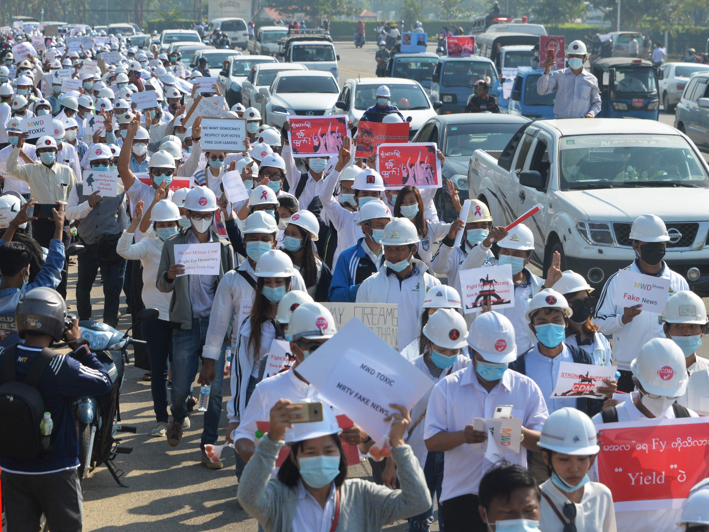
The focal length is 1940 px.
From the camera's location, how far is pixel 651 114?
48.3 meters

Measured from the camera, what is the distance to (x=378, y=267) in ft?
48.1

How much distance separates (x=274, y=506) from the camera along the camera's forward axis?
24.8 ft

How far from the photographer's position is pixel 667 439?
9073 millimetres

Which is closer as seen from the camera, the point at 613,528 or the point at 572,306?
the point at 613,528

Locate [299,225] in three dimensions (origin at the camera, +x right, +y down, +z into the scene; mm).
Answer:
(-406, -301, 14388)

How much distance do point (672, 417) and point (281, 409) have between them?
2948mm

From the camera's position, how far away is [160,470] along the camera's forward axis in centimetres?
1454

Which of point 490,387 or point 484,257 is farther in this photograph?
point 484,257

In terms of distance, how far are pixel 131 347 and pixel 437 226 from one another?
5.65 meters

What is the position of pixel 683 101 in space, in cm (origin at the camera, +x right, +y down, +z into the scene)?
(804, -402, 4762)

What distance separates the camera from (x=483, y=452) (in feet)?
30.5

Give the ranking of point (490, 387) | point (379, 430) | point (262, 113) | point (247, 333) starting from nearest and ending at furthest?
point (379, 430), point (490, 387), point (247, 333), point (262, 113)

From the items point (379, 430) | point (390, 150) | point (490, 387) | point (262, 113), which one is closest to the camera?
point (379, 430)

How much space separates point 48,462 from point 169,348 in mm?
5955

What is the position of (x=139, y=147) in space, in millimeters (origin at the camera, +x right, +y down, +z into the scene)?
(-2707, -1484, 24420)

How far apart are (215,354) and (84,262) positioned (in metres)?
7.61

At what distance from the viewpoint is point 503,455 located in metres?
9.00

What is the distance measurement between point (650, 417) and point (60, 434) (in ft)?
9.63

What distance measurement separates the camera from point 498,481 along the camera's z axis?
766 centimetres

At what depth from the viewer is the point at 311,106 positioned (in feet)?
151

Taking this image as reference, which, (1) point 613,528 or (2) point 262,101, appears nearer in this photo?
(1) point 613,528

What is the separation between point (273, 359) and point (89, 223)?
1073 centimetres
